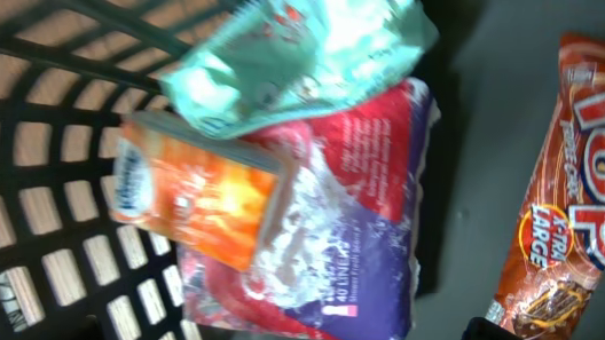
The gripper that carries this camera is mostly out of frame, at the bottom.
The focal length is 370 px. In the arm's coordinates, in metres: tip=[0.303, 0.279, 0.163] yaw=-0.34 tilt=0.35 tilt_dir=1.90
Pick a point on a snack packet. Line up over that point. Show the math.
Snack packet: at (325, 290)
Where the gripper would land: (318, 247)
Gap right in the picture ≈ 0.005 m
Gap up in the picture ≈ -0.022 m
Picture right, in the arm's axes = (cos(yaw), sin(yaw)) = (cos(-0.34), sin(-0.34)) = (0.943, -0.333)
Picture up, in the arm's axes = (-sin(yaw), cos(yaw)) = (0.333, 0.943)
Move = gap right * picture right + gap up * picture up = 0.005 * (0.943, -0.333) + (-0.022) * (0.333, 0.943) = (-0.003, -0.022) m
New position = tip + move = (0.303, 0.279) + (-0.003, -0.022) = (0.300, 0.257) m
Distance to move = sqrt((-0.003)^2 + (-0.022)^2) = 0.022 m
Lined up before the move (within 0.02 m)? 0.022 >= 0.02, so no
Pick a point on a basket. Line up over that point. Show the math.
Basket: at (40, 66)
Where the gripper would land: (318, 247)
Gap right in the picture ≈ -0.104 m
Gap up in the picture ≈ 0.077 m
Picture right, in the arm's axes = (cos(yaw), sin(yaw)) = (cos(-0.34), sin(-0.34)) = (0.943, -0.333)
Picture up, in the arm's axes = (-sin(yaw), cos(yaw)) = (0.333, 0.943)
Move = gap right * picture right + gap up * picture up = -0.104 * (0.943, -0.333) + 0.077 * (0.333, 0.943) = (-0.072, 0.107) m
New position = tip + move = (0.303, 0.279) + (-0.072, 0.107) = (0.231, 0.386) m
Distance to move = sqrt((-0.072)^2 + 0.107^2) = 0.129 m
Lined up before the move (within 0.02 m)? 0.129 >= 0.02, so no
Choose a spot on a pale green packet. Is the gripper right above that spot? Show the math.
Pale green packet: at (305, 56)
Where the gripper would land: (318, 247)
Gap right in the picture ≈ -0.008 m
Gap up in the picture ≈ 0.084 m
Picture right, in the arm's axes = (cos(yaw), sin(yaw)) = (cos(-0.34), sin(-0.34)) = (0.943, -0.333)
Picture up, in the arm's axes = (-sin(yaw), cos(yaw)) = (0.333, 0.943)
Move = gap right * picture right + gap up * picture up = -0.008 * (0.943, -0.333) + 0.084 * (0.333, 0.943) = (0.020, 0.082) m
New position = tip + move = (0.303, 0.279) + (0.020, 0.082) = (0.323, 0.361) m
Distance to move = sqrt(0.020^2 + 0.082^2) = 0.084 m
Lined up (within 0.02 m)? 0.084 >= 0.02, so no
